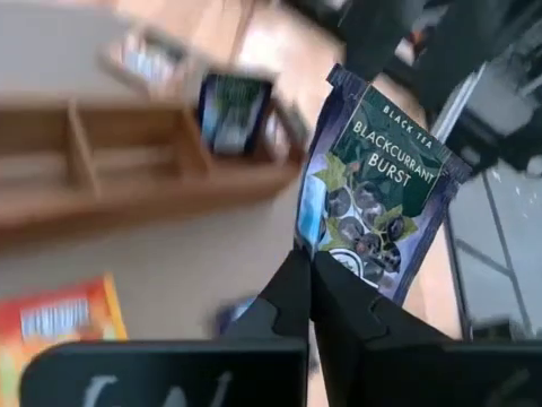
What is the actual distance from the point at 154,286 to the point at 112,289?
27 mm

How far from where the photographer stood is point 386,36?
16.3 centimetres

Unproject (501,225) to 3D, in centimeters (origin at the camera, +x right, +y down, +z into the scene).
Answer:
(159.9, 15.3, 248.3)

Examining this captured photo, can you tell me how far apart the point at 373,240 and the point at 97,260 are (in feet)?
0.605

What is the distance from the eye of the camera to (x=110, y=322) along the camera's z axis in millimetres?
216

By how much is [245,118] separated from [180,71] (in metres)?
0.102

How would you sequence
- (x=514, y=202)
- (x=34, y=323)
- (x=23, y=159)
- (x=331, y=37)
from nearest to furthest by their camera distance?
(x=34, y=323) → (x=23, y=159) → (x=331, y=37) → (x=514, y=202)

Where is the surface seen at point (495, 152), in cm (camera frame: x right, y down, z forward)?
(43.2, -9.9, 69.2)

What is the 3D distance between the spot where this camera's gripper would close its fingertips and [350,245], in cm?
1.8

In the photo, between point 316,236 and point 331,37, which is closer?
point 316,236

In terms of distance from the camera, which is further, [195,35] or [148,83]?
[195,35]

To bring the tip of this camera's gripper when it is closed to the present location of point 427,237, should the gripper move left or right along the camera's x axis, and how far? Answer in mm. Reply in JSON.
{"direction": "right", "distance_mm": 44}

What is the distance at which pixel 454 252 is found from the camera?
46.0cm

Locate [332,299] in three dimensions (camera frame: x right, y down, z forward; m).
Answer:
(0.013, 0.020, 0.076)

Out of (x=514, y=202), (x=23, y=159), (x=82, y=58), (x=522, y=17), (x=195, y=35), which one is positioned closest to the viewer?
(x=522, y=17)

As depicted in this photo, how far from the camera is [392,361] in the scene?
0.050m

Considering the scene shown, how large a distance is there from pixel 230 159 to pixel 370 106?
0.213 meters

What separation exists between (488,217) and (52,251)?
8.949ft

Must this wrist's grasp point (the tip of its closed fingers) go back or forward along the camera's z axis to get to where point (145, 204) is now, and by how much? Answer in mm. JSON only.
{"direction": "forward", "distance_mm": 113}

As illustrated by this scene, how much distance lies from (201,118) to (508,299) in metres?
2.365

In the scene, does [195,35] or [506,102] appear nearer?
[195,35]

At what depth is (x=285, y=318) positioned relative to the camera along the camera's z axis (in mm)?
66

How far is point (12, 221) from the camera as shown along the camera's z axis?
17.6cm

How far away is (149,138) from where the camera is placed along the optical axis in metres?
0.278

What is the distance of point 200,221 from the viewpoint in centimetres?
28.7

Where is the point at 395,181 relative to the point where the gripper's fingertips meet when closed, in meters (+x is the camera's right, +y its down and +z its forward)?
(0.030, -0.028, 0.014)

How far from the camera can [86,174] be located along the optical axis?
211 millimetres
